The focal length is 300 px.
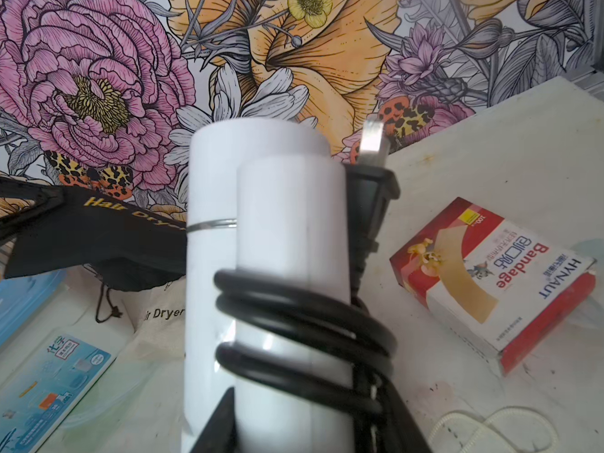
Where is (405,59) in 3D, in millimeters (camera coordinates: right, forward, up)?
(156, 456, 235)

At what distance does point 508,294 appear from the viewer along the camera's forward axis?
25.2 centimetres

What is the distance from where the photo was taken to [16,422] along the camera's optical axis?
1.527 feet

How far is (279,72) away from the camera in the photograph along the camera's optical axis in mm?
474

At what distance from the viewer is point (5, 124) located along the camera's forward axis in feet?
1.737

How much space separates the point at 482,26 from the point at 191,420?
542 millimetres

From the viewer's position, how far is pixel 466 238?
0.995ft

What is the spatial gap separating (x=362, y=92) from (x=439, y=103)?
12.9 cm

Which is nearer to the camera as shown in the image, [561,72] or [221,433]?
[221,433]

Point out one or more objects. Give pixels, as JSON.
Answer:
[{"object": "black cord", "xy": [301, 330]}, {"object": "plug", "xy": [372, 176]}]

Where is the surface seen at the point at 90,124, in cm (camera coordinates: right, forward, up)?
(-36.8, 53.2, 16.7)

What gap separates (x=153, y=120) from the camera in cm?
52.7

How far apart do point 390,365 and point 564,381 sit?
25.0cm

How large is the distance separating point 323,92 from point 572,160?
0.339m

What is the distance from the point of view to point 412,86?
0.481m

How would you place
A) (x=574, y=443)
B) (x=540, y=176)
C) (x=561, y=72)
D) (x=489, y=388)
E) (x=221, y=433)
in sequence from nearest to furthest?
(x=221, y=433) < (x=574, y=443) < (x=489, y=388) < (x=540, y=176) < (x=561, y=72)

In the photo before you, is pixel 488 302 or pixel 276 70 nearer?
pixel 488 302

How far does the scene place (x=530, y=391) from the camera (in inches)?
9.46
